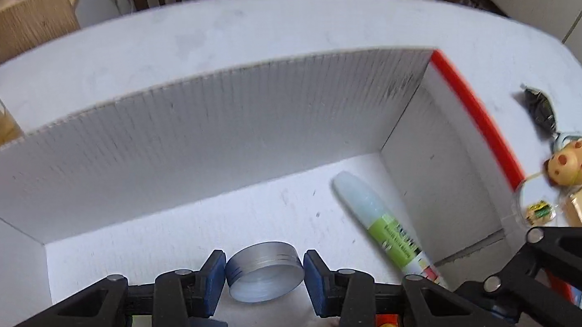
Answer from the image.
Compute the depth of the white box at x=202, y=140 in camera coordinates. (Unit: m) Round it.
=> 0.16 m.
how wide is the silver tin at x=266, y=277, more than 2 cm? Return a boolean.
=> True
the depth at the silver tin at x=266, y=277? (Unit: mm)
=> 138 mm.
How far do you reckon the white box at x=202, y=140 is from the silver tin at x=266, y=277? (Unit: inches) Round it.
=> 3 in.
